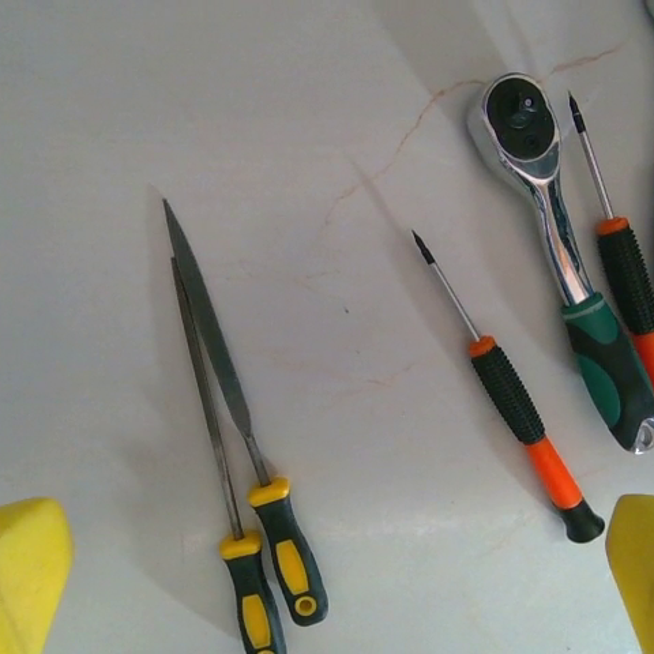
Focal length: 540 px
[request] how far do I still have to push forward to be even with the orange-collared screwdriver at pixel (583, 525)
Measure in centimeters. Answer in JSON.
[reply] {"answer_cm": 9.2}
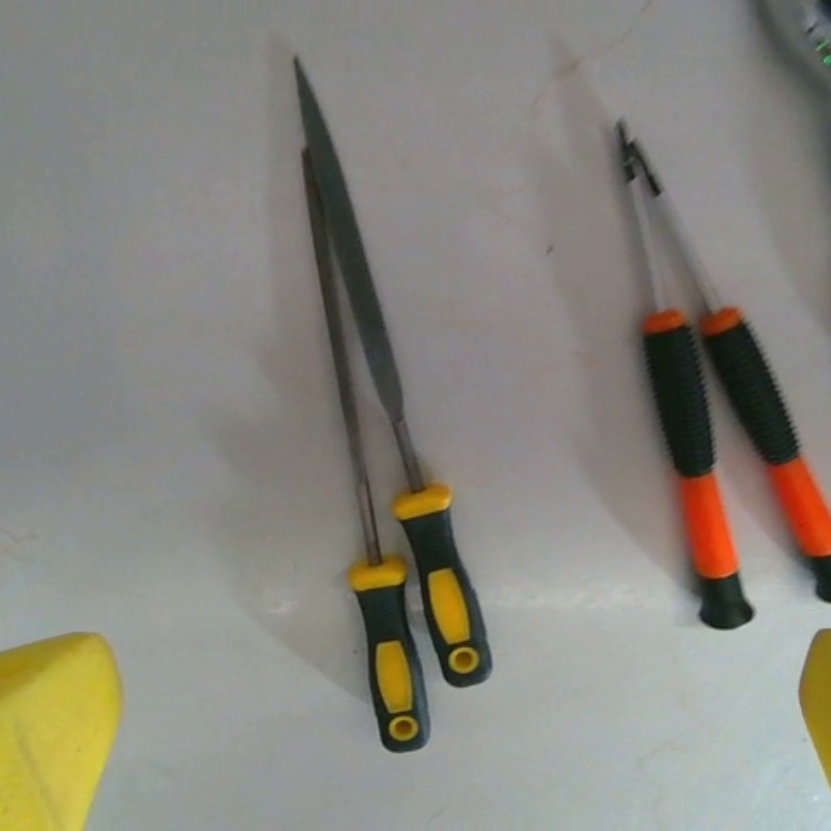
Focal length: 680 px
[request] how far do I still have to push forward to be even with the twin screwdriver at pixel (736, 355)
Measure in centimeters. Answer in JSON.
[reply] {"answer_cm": 10.2}
